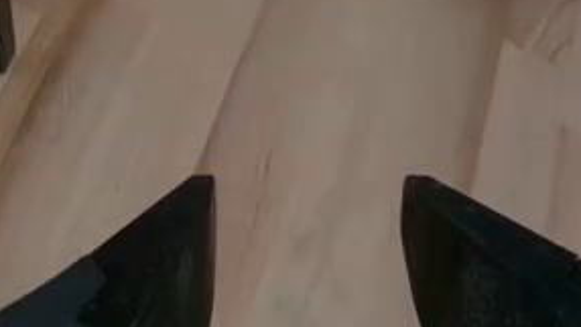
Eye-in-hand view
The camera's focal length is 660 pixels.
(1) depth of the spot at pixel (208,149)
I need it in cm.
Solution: 31.0 cm
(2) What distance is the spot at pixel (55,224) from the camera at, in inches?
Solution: 11.0 in
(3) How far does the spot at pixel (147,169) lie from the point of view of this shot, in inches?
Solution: 11.7 in
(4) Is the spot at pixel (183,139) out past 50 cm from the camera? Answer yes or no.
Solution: no
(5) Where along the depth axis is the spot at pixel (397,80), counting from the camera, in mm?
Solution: 354 mm
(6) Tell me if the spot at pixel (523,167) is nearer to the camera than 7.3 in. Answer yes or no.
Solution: no
